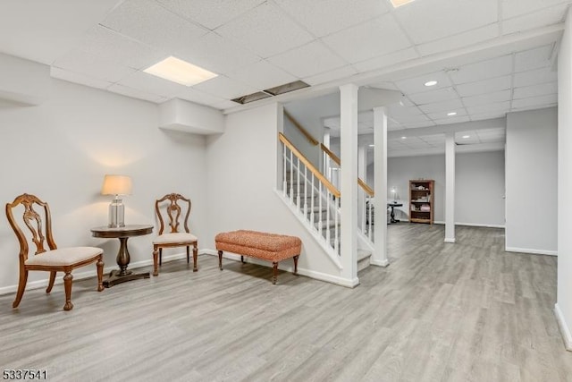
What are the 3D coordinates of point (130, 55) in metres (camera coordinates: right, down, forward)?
(-1.60, -1.39, 2.98)

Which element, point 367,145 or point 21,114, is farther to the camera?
point 367,145

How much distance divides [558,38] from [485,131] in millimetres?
5120

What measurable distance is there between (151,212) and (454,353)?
4.29 metres

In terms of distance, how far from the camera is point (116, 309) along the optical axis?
2.86m

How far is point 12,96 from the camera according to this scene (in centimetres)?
311

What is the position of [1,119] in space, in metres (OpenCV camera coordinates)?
(-3.18, -0.80, 3.22)

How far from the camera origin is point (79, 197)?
3.84 m

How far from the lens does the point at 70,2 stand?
2008mm

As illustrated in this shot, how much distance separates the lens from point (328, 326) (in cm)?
252

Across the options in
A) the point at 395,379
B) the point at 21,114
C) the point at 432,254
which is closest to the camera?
the point at 395,379

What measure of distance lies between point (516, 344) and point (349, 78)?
306cm

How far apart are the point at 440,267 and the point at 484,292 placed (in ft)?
3.84

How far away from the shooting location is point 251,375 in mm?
1836

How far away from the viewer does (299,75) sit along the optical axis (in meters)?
3.51

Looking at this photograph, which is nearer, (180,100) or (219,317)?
(219,317)

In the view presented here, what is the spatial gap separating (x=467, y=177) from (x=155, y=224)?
1048cm

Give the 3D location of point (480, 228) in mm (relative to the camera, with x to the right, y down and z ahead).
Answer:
(6346, 1225, 9422)

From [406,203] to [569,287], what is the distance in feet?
31.9

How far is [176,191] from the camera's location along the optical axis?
16.3ft

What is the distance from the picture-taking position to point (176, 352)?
6.89 ft

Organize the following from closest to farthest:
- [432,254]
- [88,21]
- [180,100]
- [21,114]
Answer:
1. [88,21]
2. [21,114]
3. [180,100]
4. [432,254]

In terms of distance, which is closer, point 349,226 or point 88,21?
point 88,21
